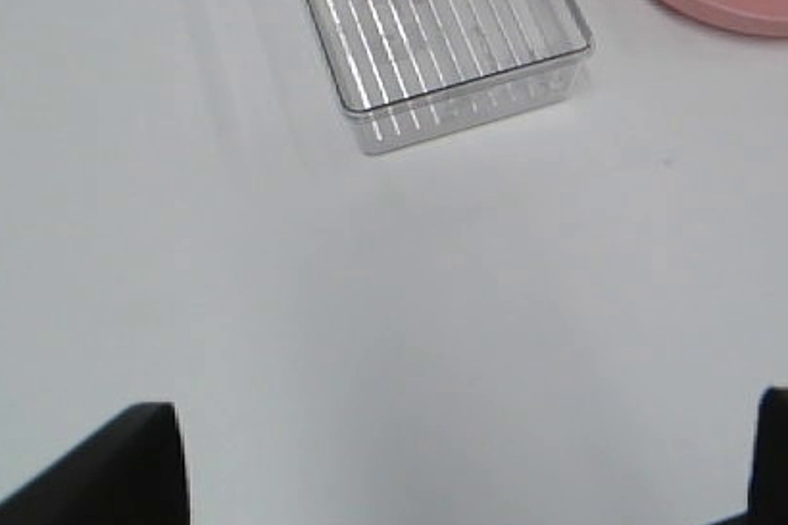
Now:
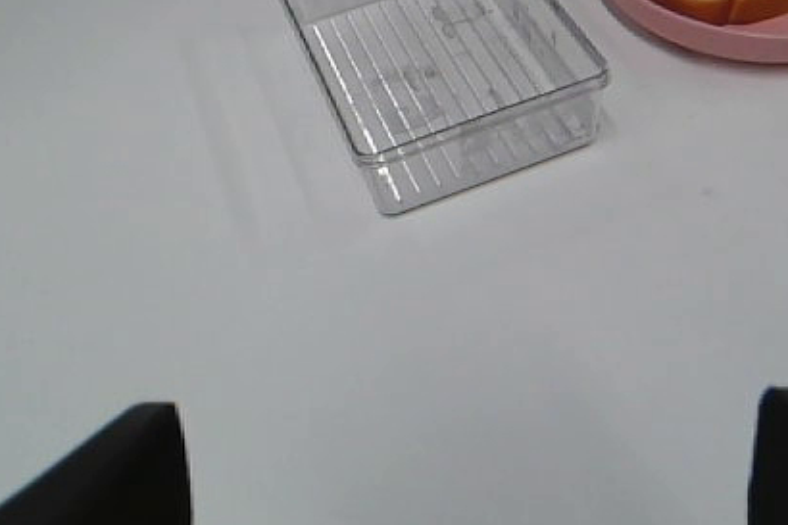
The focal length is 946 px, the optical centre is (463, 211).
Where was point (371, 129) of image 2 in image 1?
[357, 59]
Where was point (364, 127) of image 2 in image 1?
[350, 58]
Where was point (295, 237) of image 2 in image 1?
[278, 169]
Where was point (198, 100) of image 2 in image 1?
[182, 1]
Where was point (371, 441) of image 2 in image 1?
[344, 384]
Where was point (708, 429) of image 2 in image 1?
[641, 401]
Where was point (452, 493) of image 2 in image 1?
[414, 439]
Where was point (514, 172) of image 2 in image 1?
[492, 122]
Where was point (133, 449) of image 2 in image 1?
on the gripper
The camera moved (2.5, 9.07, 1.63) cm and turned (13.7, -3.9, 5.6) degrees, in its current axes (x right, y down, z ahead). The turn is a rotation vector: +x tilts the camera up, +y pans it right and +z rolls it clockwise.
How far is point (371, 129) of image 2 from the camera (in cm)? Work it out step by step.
In image 1: (357, 59)
Lens distortion: small
Corrected for the turn = (357, 59) rotated by (-13.7, 3.9, -5.6) degrees = (420, 294)
Parallax in y = 294 − 129 = 165 px
Pixels from centre = 294 − 211 = 83 px
Depth = (focal length × move down − pixels from centre × move ahead) ÷ parallax = (946 × 9.07 − 83 × 1.63) ÷ 165 = (8580.22 − 135.29) ÷ 165 = 8444.93 ÷ 165 = 51.2 cm
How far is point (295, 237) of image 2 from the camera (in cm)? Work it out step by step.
In image 1: (278, 169)
Lens distortion: small
Corrected for the turn = (278, 169) rotated by (-13.7, 3.9, -5.6) degrees = (349, 412)
Parallax in y = 412 − 237 = 175 px
Pixels from centre = 412 − 211 = 201 px
Depth = (focal length × move down − pixels from centre × move ahead) ÷ parallax = (946 × 9.07 − 201 × 1.63) ÷ 175 = (8580.22 − 327.63) ÷ 175 = 8252.59 ÷ 175 = 47.2 cm
